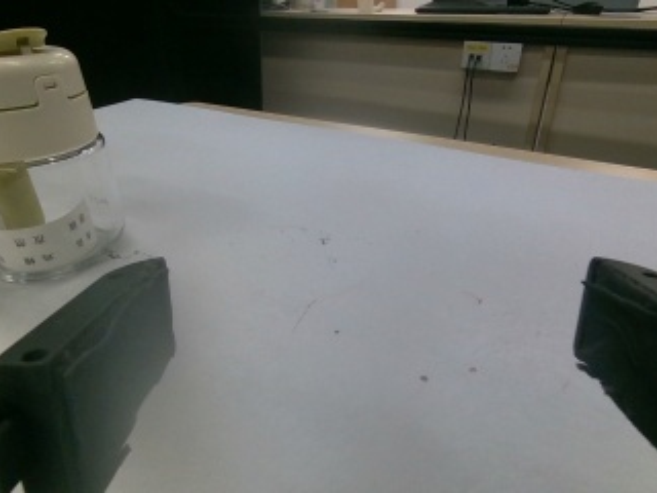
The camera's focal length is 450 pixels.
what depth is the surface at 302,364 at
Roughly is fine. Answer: about 19 centimeters
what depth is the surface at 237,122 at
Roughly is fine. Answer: about 55 centimeters
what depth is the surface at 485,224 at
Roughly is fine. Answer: about 31 centimeters
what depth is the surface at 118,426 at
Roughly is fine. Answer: about 7 centimeters
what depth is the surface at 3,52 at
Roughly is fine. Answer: about 21 centimeters
